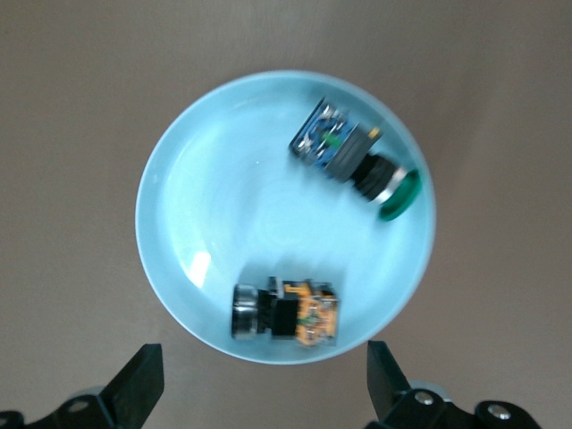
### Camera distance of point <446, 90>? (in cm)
Point <446, 90> is at a depth of 22.5 centimeters.

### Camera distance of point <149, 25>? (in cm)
Point <149, 25> is at a depth of 20.6 centimeters.

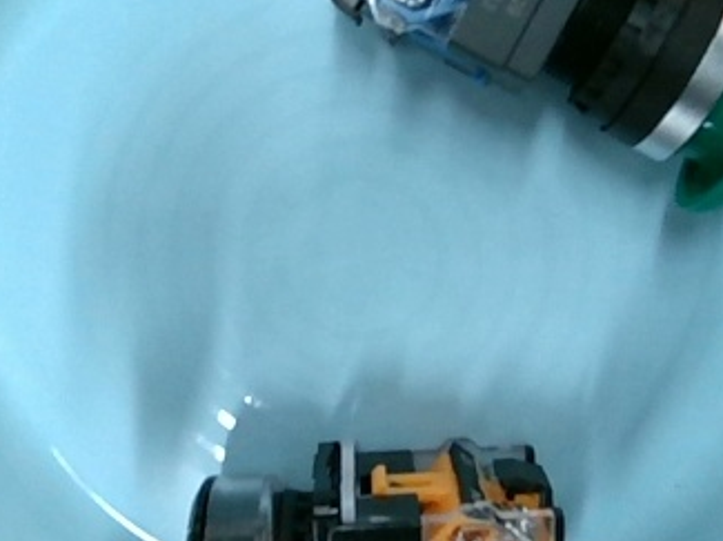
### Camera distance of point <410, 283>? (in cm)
Point <410, 283> is at a depth of 17.0 centimeters.

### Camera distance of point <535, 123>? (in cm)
Point <535, 123> is at a depth of 16.3 centimeters.

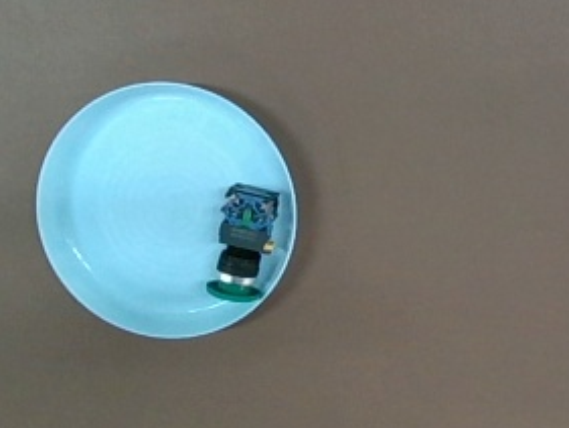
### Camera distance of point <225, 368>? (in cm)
Point <225, 368> is at a depth of 61.5 centimeters.

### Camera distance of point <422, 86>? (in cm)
Point <422, 86> is at a depth of 54.5 centimeters.

